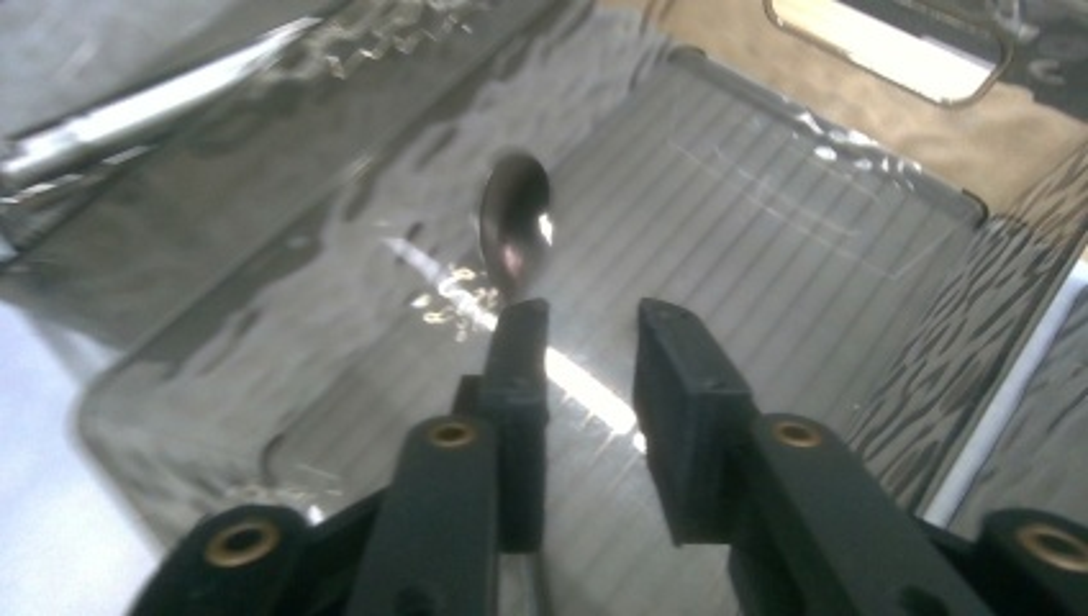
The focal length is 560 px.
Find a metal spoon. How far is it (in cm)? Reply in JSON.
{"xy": [514, 229], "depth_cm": 21.6}
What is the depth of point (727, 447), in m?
0.08
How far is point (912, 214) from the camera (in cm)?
21.8
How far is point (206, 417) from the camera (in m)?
0.16
